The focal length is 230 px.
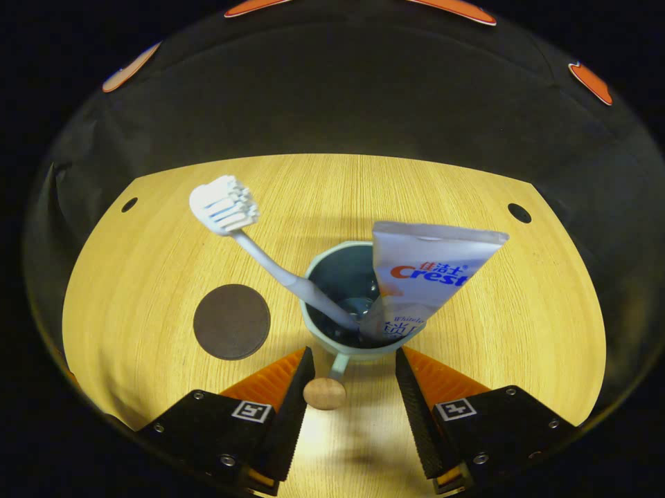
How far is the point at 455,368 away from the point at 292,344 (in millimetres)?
166

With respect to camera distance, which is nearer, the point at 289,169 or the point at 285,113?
the point at 285,113

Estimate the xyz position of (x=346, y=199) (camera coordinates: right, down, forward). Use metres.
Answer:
(0.020, -0.082, 0.315)

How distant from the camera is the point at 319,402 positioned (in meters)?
0.092

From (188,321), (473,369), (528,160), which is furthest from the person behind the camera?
(528,160)

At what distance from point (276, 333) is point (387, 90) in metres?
0.387

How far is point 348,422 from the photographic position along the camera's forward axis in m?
0.141

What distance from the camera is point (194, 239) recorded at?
0.277 metres

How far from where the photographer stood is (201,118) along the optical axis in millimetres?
294

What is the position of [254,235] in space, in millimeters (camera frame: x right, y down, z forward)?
(-102, -20, 277)

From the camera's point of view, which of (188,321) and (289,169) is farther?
(289,169)

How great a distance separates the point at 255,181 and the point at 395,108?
26.8cm

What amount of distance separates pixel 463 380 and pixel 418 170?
385mm

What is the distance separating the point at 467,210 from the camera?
0.301m

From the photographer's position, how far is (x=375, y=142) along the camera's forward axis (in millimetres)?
357

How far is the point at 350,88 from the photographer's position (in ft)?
0.808

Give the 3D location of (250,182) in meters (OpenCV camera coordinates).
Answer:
(-0.144, -0.131, 0.352)

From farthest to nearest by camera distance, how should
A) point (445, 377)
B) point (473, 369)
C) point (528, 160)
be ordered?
point (528, 160), point (473, 369), point (445, 377)

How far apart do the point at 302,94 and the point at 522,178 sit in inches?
19.30

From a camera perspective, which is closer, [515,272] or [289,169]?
[515,272]

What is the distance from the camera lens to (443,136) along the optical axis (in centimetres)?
30.7

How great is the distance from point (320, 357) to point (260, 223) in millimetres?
205

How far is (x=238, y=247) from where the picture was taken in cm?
26.7
